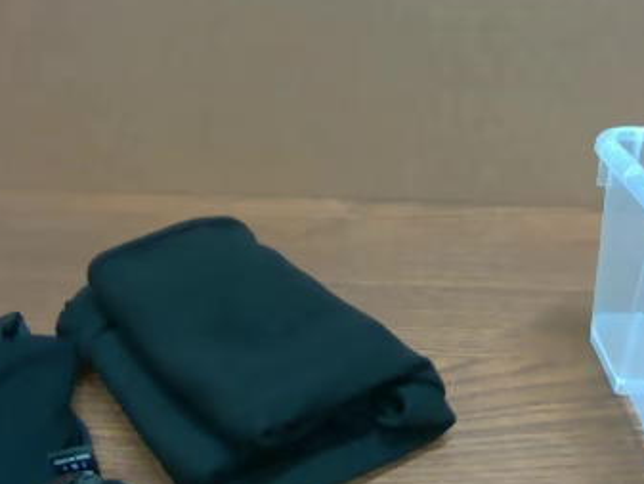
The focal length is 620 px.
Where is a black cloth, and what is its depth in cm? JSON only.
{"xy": [276, 395], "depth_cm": 28.7}
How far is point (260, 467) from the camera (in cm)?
27.7
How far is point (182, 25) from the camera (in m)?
0.542
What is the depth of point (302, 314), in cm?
35.4
